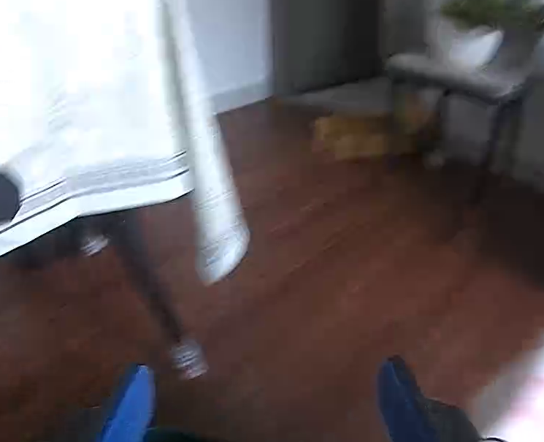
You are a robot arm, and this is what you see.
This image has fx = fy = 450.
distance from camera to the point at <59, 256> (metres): 1.143
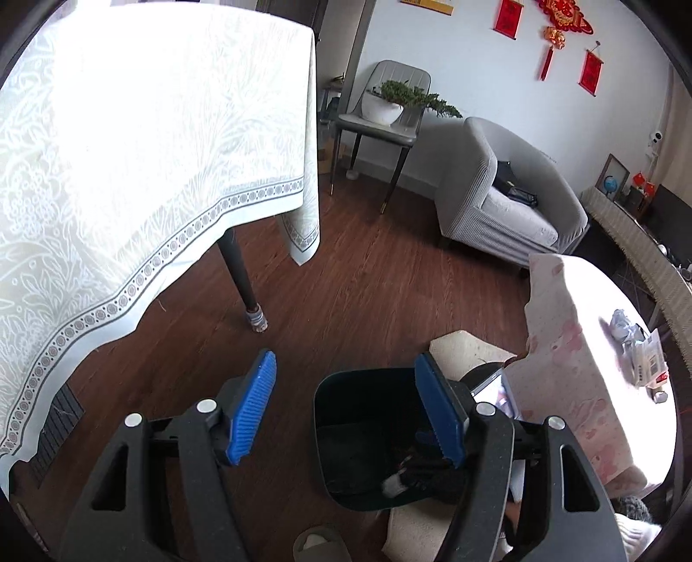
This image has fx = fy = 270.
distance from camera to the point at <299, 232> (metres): 0.483
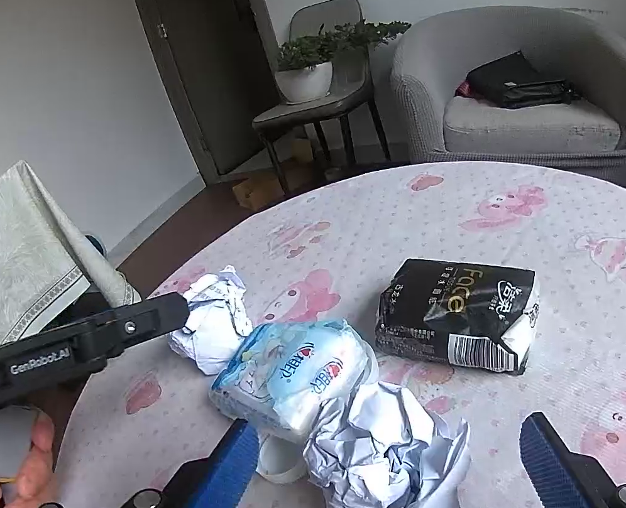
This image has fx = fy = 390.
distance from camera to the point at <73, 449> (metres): 0.204
